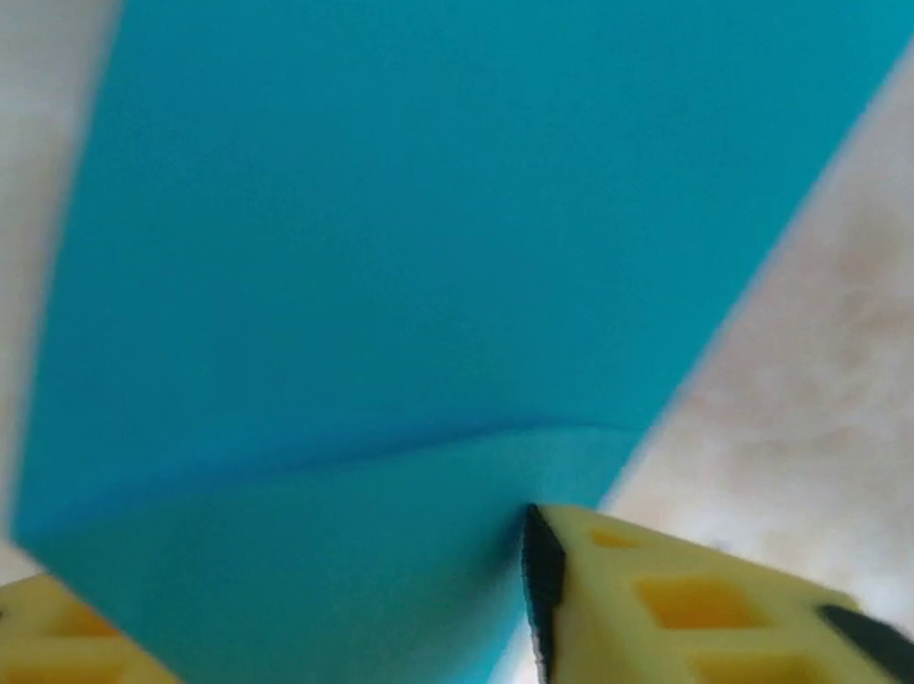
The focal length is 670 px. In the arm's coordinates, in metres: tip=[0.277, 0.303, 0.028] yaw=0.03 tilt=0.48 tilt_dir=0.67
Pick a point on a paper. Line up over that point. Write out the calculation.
Paper: at (451, 145)
Going straight down, the gripper lands at: (409, 536)
Gap right in the image ≈ 0.014 m
Gap up in the image ≈ 0.055 m
Image right, in the arm's axes = (cos(yaw), sin(yaw)) = (cos(0.03), sin(0.03)) = (1.000, 0.030)
Image up, in the arm's axes = (-sin(yaw), cos(yaw)) = (-0.030, 1.000)
Move = gap right · image right + gap up · image up = 0.014 · (1.000, 0.030) + 0.055 · (-0.030, 1.000) = (0.012, 0.055) m
Goal = tip + move = (0.277, 0.303) + (0.012, 0.055) = (0.289, 0.358) m
Distance to move = √(0.012² + 0.055²) = 0.056 m
Lined up already (within 0.02 m)? 0.056 ≥ 0.02, so no
